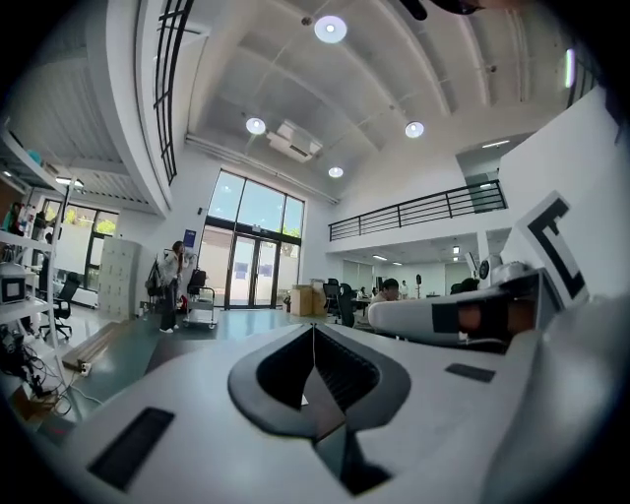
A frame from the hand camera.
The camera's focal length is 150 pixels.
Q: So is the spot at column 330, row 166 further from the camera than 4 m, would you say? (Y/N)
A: Y
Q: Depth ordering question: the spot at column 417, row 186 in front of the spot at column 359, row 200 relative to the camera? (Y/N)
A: Y
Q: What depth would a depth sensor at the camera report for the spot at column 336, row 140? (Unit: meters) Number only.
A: 4.70
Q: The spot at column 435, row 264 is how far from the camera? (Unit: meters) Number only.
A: 6.82
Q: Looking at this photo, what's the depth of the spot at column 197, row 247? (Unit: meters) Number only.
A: 3.46
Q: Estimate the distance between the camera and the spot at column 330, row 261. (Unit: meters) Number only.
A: 6.58
